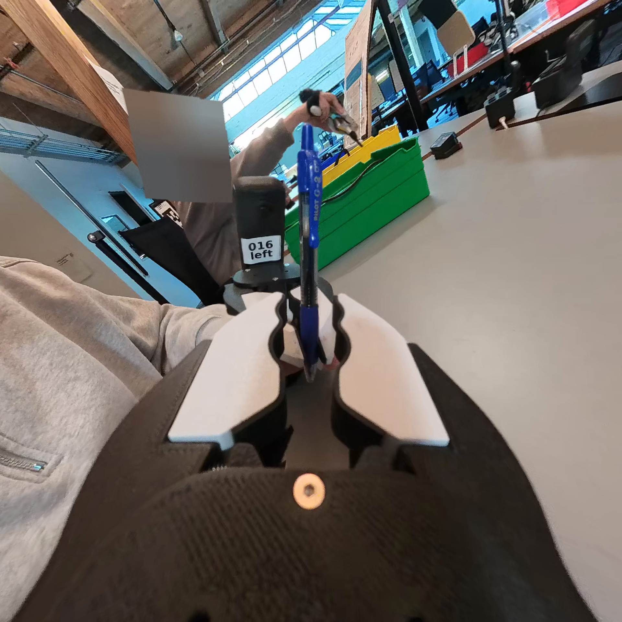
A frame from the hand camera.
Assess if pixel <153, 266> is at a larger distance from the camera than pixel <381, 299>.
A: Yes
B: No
A
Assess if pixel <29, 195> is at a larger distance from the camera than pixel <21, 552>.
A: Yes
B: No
A
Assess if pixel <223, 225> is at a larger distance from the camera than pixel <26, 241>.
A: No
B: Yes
A
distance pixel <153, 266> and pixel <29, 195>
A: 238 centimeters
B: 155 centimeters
B
